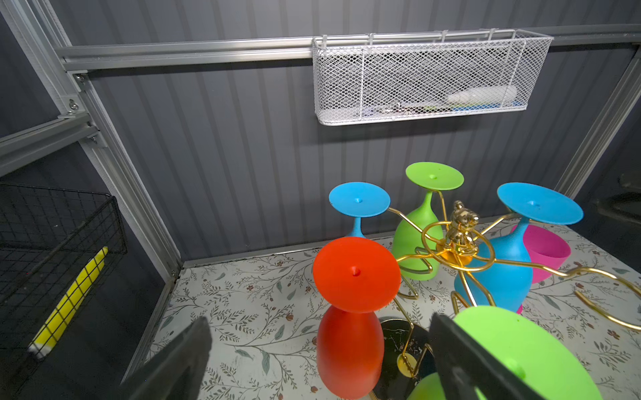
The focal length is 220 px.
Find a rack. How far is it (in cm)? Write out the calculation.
Position in the image: (435, 74)
Endpoints: (314, 81), (539, 71)
Size in the image = √((539 − 314)² + (81 − 71)²) = 225 px
True size ≈ 39.3 cm
Depth = focal length × true size / size in the image = 220 × 39.3 / 225 = 38.4 cm
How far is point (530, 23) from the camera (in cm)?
46.0
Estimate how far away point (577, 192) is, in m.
0.686
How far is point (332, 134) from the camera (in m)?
0.524
